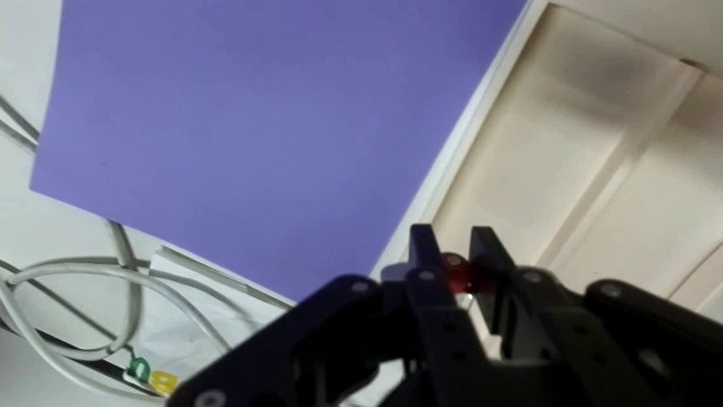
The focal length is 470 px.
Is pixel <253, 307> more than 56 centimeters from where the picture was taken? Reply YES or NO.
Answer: NO
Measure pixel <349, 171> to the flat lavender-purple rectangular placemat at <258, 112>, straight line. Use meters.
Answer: about 0.072 meters
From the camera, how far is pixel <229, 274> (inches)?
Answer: about 15.0 inches
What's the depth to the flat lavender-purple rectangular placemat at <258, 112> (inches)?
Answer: about 12.4 inches
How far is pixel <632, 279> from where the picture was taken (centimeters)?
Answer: about 31.2 centimeters
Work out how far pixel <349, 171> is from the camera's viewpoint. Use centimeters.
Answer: about 32.3 centimeters
